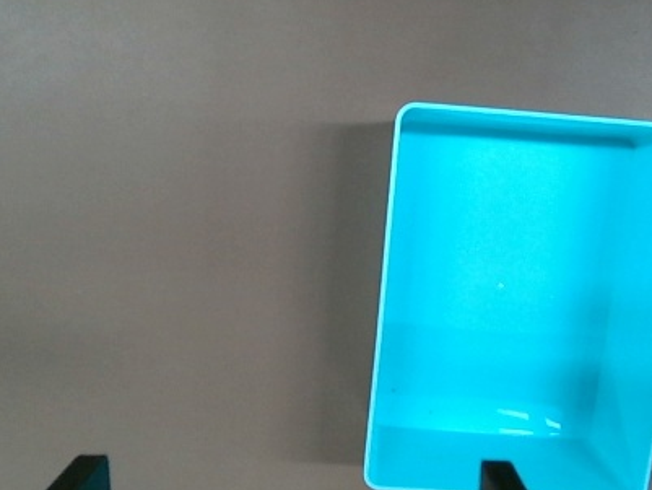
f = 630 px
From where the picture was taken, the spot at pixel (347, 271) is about 57 centimetres away.
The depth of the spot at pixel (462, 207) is 56 centimetres.
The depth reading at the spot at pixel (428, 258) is 56 centimetres.
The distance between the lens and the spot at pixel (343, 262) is 57 centimetres.
